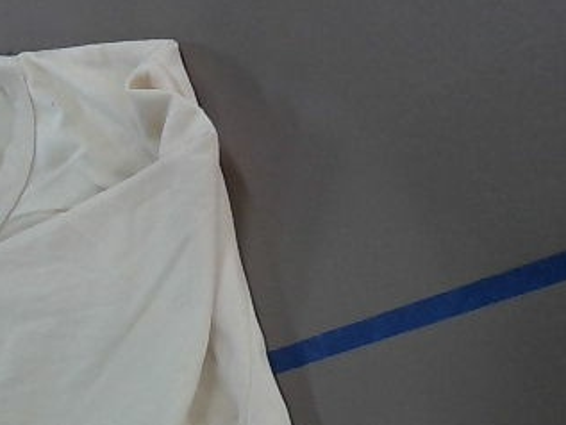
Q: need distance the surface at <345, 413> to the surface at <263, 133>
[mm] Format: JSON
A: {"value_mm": 120}
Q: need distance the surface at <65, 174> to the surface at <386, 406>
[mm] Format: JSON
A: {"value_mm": 184}
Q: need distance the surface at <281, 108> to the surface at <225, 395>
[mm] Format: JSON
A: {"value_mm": 121}
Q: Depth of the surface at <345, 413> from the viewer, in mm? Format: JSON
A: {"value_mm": 338}
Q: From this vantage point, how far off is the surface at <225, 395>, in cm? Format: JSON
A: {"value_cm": 34.1}
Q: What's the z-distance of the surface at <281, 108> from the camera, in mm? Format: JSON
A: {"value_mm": 351}
